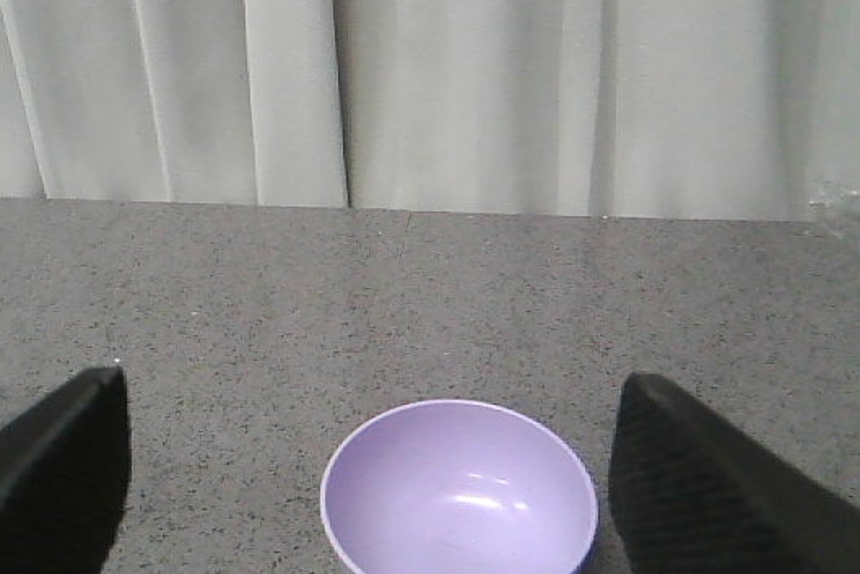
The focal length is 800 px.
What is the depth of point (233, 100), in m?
0.796
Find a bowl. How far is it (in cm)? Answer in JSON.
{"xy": [459, 519], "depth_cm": 43.4}
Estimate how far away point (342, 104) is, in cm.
78.4
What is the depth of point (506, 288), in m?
0.675
